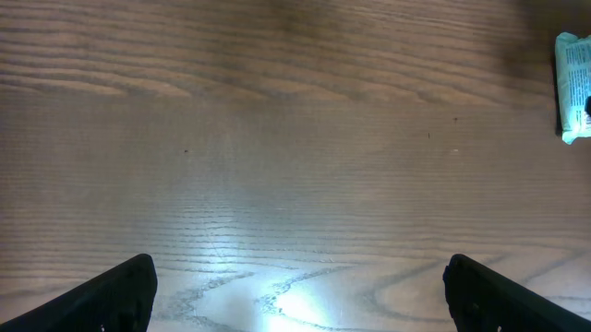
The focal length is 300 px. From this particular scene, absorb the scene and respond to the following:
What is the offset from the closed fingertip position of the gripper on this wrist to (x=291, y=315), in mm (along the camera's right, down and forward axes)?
(-6, 129, 231)

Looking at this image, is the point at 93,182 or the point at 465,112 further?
the point at 465,112

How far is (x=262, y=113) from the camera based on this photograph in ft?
1.014

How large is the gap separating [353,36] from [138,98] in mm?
228

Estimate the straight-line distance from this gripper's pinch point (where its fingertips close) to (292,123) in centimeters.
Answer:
23.3

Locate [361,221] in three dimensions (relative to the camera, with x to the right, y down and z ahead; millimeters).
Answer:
(70, 61, 331)

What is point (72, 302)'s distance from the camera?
67 millimetres

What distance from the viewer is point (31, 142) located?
27.9 centimetres

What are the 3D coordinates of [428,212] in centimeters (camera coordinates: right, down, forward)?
(15.0, 5.3, 34.3)

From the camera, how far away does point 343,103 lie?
0.320 m

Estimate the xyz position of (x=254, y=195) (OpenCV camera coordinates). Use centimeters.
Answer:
(-4.5, 2.9, 31.2)

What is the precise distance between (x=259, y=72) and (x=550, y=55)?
347mm

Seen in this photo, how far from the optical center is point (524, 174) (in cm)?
35.8

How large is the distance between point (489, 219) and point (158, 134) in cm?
38.4

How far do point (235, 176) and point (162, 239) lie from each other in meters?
0.097

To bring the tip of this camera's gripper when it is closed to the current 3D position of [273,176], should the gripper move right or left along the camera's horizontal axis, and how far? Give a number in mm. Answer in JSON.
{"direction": "left", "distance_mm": 24}

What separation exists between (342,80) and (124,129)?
8.86 inches

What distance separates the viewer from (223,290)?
0.313 meters

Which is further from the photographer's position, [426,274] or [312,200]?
[426,274]

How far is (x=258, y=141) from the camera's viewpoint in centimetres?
31.0

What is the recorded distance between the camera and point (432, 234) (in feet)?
1.132

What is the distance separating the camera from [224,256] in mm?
312

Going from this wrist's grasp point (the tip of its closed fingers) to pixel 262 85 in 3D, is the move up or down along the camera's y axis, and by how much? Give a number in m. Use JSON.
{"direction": "up", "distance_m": 0.117}
